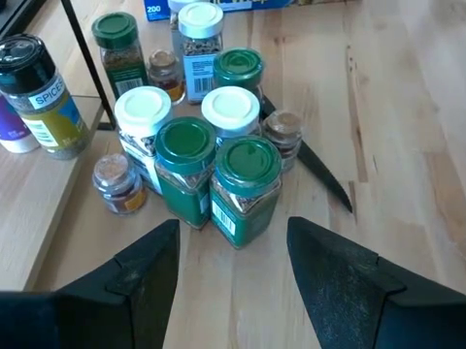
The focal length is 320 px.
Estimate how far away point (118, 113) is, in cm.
24.3
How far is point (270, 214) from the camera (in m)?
0.265
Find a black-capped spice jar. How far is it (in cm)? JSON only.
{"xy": [19, 64], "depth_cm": 22.3}
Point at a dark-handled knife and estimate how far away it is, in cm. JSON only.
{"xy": [307, 155], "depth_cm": 33.3}
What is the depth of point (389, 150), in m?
0.339
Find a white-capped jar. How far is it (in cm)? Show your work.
Position in the image: (231, 105)
Endpoints: (208, 119), (259, 106)
Apparent size = √((259 − 208)² + (119 − 106)²) = 53 px
True size ≈ 4.1 cm
Depth = focal length × true size ÷ apparent size = 320 × 4.1 ÷ 53 = 24.8 cm
